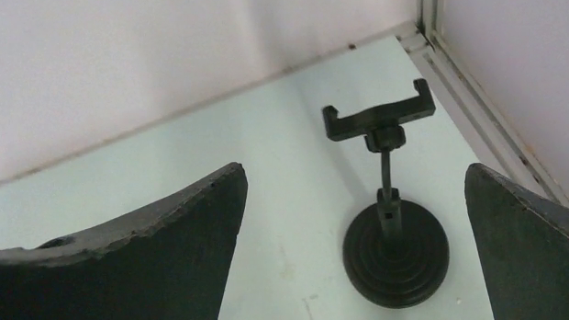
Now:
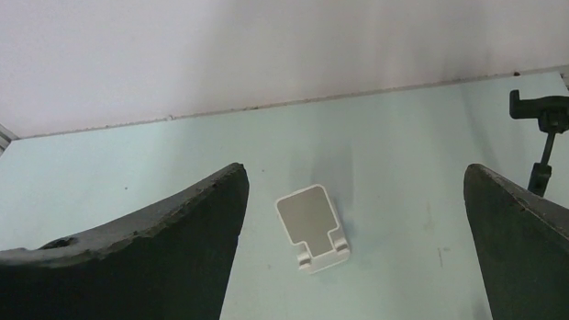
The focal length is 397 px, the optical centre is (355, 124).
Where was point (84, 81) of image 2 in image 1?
out of view
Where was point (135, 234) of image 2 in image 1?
on the gripper
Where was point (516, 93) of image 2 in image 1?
[332, 111]
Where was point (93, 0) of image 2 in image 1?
out of view
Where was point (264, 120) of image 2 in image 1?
[47, 185]
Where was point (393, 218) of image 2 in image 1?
[242, 274]
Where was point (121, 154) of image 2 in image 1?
out of view
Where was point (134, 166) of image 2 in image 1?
out of view
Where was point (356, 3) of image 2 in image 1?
[112, 6]
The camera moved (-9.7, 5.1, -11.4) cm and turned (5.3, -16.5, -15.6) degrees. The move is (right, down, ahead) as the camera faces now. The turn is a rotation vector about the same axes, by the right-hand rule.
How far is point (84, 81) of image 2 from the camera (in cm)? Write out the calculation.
Match in image 1: out of view, so can't triangulate
Estimated depth ≈ 72.4 cm
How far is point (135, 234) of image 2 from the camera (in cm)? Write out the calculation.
Match in image 1: it moves with the camera, so can't triangulate
Estimated depth ≈ 8.3 cm
